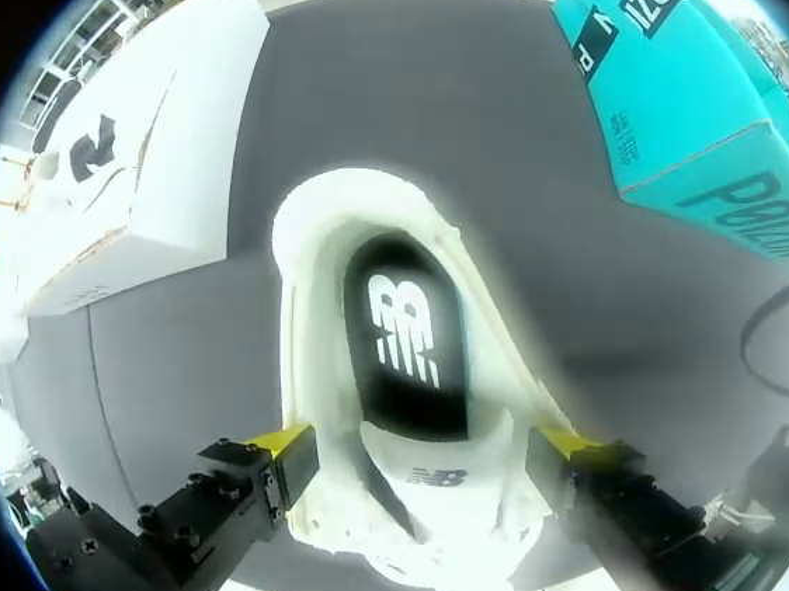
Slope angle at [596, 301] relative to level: 0°
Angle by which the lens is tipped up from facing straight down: 4°
